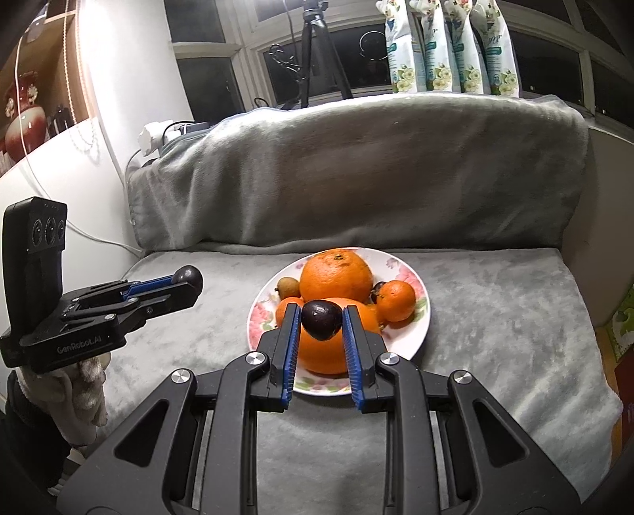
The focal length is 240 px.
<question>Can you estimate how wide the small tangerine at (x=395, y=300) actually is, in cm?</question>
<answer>Around 3.7 centimeters, I'd say.</answer>
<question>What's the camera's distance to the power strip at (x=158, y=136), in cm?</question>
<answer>Maybe 34.8 centimeters.</answer>
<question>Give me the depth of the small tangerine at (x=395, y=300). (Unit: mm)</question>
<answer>Its depth is about 196 millimeters.</answer>
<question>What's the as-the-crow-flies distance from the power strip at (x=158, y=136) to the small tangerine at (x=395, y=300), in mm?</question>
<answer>approx 470 millimeters</answer>
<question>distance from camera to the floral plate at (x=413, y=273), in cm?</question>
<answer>Roughly 23.5 centimeters.</answer>
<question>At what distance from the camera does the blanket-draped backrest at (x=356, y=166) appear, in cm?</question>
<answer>Close to 27.1 centimeters.</answer>
